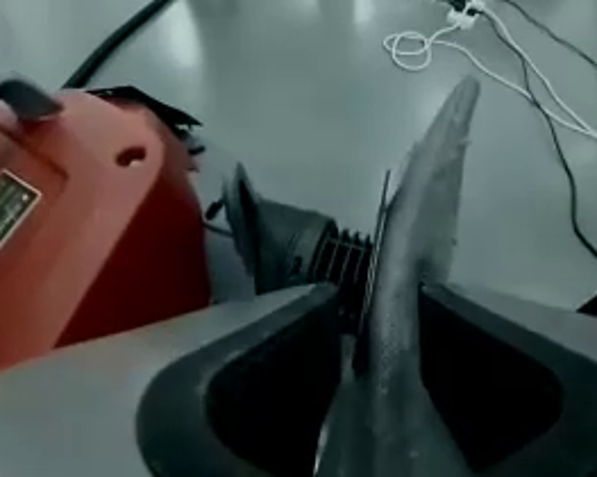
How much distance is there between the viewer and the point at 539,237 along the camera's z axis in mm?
549

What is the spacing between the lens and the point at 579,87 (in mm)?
720

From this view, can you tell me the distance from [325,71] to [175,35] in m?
0.557

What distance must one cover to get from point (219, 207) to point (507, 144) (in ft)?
2.077

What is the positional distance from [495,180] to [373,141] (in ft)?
0.904

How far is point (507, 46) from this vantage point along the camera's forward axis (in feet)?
2.760

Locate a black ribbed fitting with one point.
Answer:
(298, 244)

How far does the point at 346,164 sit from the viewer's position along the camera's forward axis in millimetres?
683

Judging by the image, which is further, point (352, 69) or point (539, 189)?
point (352, 69)

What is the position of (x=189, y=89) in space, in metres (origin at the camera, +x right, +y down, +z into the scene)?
(-0.301, -0.370, 0.849)

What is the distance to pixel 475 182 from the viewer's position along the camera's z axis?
0.624m

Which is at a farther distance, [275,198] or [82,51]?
[82,51]

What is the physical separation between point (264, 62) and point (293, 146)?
343 mm

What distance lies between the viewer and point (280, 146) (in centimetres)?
72.3

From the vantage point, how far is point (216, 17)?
1.041 meters

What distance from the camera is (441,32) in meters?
0.889

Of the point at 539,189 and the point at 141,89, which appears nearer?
the point at 539,189

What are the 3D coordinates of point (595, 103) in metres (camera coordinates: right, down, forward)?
(0.840, -0.331, 0.686)
